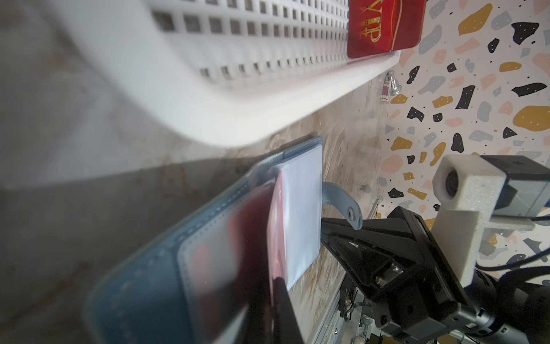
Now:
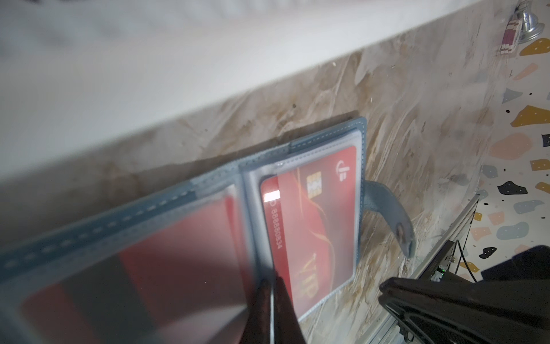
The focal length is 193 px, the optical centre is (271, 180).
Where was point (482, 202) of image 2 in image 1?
[380, 204]
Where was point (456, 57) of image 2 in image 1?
[361, 100]
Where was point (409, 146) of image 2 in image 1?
[340, 159]
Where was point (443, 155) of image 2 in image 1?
[358, 167]
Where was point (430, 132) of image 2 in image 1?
[351, 150]
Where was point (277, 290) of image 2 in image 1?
moved
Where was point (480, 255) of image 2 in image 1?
hidden
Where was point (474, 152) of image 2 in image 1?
[374, 166]
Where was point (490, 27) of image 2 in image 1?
[375, 84]
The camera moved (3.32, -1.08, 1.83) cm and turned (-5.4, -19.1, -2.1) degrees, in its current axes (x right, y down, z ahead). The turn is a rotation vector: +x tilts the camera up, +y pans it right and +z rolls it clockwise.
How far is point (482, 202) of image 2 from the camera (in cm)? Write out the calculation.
Match in image 1: (380, 204)
Lens distortion: small
With the camera's turn undone = (380, 204) rotated by (5.4, 19.1, 2.1) degrees = (487, 197)
Shift in x = 487 - 482 = 5 px, too small to triangulate
Depth by eye ~ 49.8 cm
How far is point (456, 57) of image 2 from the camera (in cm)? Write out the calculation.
Match in image 1: (361, 100)
Lens distortion: small, but non-square pixels can throw off triangulation
Depth by eye ~ 18.2 cm
